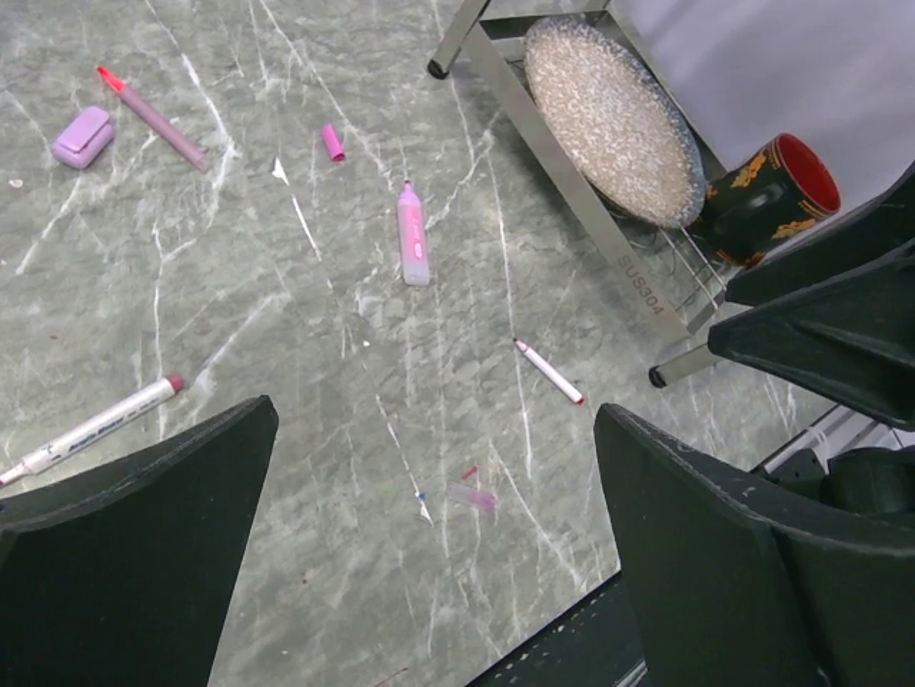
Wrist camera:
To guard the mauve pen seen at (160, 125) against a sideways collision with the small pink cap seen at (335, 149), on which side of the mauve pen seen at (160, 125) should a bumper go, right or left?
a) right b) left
a
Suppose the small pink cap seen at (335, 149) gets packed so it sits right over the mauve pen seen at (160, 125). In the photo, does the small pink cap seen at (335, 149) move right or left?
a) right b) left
b
